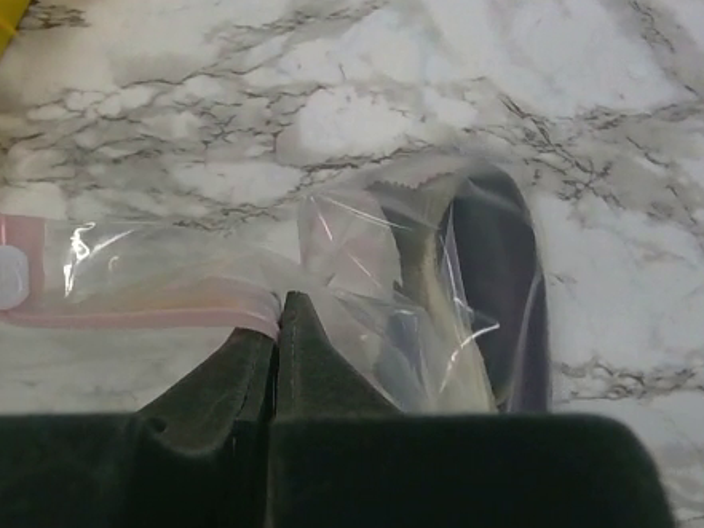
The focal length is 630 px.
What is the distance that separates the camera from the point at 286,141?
1.214ft

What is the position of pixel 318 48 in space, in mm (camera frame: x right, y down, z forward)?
(-21, -132, 375)

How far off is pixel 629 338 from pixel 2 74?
0.407 meters

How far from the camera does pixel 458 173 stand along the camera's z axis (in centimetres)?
36.8

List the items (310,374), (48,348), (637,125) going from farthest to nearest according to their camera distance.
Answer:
(637,125) → (48,348) → (310,374)

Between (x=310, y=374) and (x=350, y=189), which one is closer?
(x=310, y=374)

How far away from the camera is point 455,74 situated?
0.378 meters

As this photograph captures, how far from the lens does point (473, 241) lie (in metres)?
0.358

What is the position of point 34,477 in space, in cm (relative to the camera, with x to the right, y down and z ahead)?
(-1.6, 1.1, 3.2)

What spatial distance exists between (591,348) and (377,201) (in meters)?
0.149

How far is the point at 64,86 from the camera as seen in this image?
364 mm

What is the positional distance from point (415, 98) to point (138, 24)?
0.580ft

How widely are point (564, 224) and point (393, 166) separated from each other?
106 mm

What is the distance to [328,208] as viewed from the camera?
0.366 m

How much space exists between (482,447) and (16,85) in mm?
409

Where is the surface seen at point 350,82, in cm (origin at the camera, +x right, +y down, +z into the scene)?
(-0.1, -11.0, 37.4)

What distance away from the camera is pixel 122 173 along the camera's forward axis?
36.3 centimetres

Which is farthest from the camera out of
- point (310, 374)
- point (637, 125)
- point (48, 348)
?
point (637, 125)

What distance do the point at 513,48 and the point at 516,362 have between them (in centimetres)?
18.8

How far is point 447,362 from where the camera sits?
0.346 metres

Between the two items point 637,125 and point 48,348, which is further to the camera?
point 637,125

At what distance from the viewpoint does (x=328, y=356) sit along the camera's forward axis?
0.339ft

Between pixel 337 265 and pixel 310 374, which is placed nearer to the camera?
pixel 310 374
